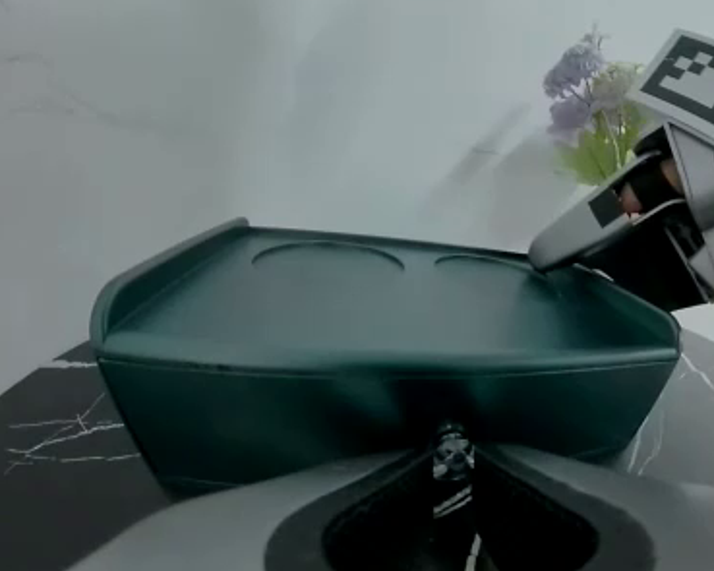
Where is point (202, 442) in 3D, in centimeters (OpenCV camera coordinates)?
(-5.9, 5.4, 9.8)

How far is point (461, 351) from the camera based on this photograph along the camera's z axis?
0.297 ft

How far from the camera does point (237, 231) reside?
195 millimetres

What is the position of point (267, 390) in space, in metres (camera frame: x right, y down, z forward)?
(-0.028, 0.031, 0.088)

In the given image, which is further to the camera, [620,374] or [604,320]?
[604,320]

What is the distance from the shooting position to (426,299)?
0.14 meters

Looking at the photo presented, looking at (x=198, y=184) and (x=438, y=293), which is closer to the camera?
(x=438, y=293)

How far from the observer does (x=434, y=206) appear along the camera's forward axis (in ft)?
1.30

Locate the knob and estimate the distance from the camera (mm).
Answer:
(455, 455), 94 mm

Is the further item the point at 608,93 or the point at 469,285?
the point at 608,93

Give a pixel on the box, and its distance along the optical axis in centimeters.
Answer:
(366, 300), 13.5 centimeters

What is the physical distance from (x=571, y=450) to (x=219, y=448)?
6.26 inches

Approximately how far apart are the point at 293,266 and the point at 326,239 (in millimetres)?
52

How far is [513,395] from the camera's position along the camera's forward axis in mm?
88

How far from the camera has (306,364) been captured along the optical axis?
0.281 feet

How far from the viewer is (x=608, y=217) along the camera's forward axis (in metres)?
0.12

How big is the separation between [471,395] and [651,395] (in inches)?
4.10

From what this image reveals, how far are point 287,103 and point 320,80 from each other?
5.6 cm

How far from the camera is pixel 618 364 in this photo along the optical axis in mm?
84
